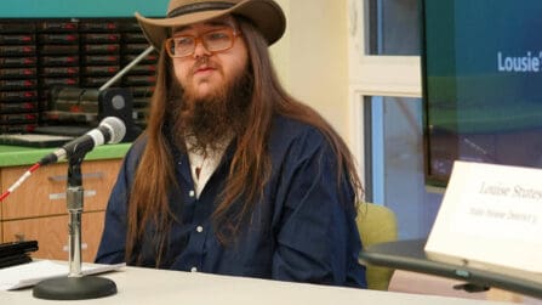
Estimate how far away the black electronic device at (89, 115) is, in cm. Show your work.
Edges: (43, 113), (142, 125)
True size across the line of sight ≈ 35.2 cm
Apparent size = √((142 - 43)² + (125 - 113)²) = 100 px
Focal length ≈ 1180 px
Distance from the camera = focal length × true size / apparent size = 1180 × 35.2 / 100 = 415.4 cm
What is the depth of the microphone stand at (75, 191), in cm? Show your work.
Edges: (70, 157), (107, 297)
True size across the line of sight ≈ 26.3 cm
Apparent size = √((107 - 70)² + (297 - 157)²) = 145 px
Distance from the camera = focal length × true size / apparent size = 1180 × 26.3 / 145 = 214.0 cm
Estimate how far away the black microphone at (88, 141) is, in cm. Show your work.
Edges: (35, 164), (126, 132)
True size across the line of sight ≈ 18.1 cm
Apparent size = √((126 - 35)² + (164 - 132)²) = 96 px
Distance from the camera = focal length × true size / apparent size = 1180 × 18.1 / 96 = 222.5 cm
